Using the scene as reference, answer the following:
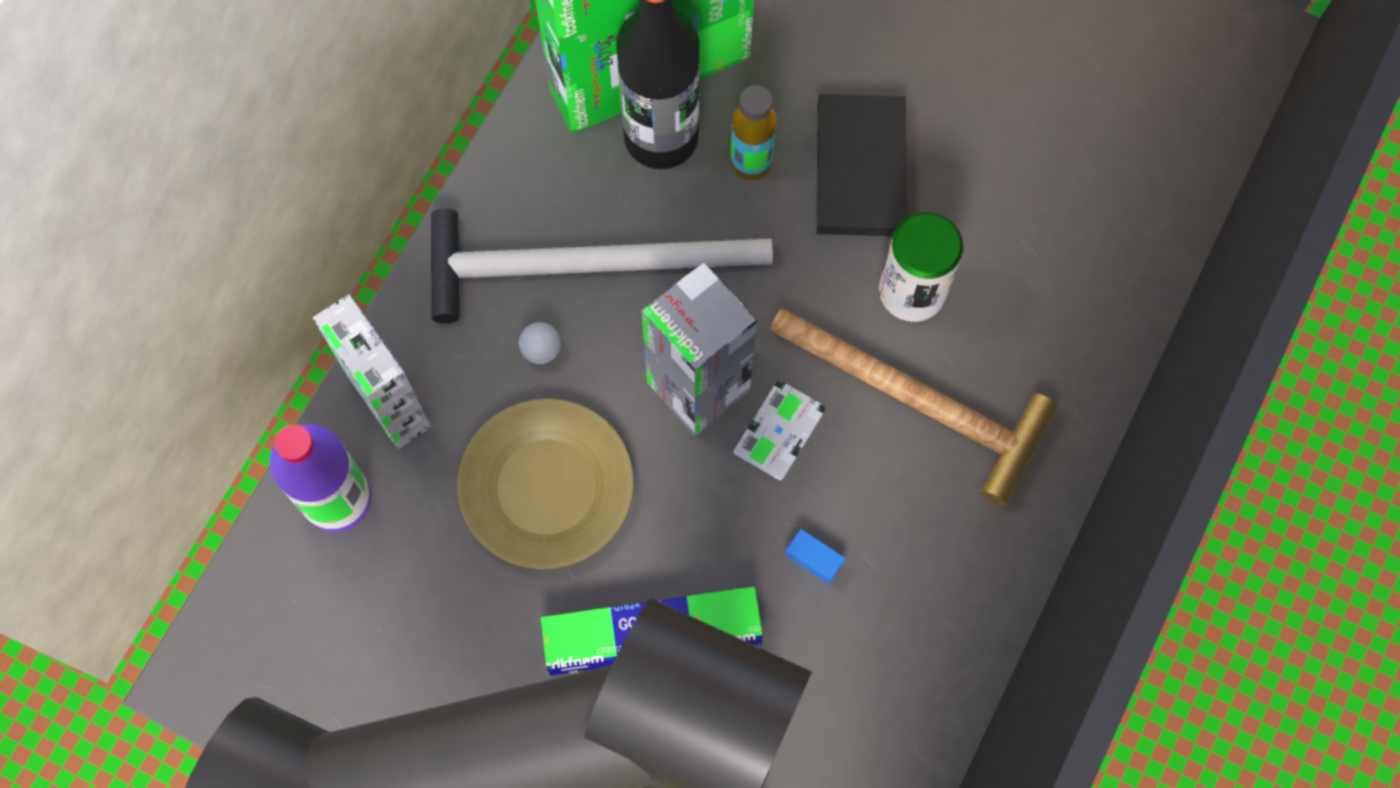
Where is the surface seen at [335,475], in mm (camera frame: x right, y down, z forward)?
(-315, 71, 1514)

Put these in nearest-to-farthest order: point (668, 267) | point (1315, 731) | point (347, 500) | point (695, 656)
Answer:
1. point (695, 656)
2. point (347, 500)
3. point (668, 267)
4. point (1315, 731)

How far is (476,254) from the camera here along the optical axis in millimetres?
1700

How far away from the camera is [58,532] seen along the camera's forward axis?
81.49 inches

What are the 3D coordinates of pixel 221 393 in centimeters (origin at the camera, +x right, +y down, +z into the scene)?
(-63.7, -0.1, 232.7)

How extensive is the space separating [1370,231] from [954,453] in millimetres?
1278

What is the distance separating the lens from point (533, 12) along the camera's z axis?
9.014 ft

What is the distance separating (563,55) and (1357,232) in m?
1.518

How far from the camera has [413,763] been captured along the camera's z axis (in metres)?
1.056

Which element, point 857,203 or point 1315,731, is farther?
point 1315,731

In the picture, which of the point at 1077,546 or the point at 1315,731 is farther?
the point at 1315,731

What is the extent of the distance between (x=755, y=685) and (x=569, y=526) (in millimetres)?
650

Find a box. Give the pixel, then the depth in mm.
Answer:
(861, 164), 1733 mm

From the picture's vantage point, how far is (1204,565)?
2.482 metres

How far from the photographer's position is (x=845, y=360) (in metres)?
1.669

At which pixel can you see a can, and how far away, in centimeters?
(920,266), 159.2 centimeters

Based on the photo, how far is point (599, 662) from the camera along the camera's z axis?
1566 mm

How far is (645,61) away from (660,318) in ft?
0.797

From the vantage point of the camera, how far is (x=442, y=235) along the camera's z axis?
67.05 inches
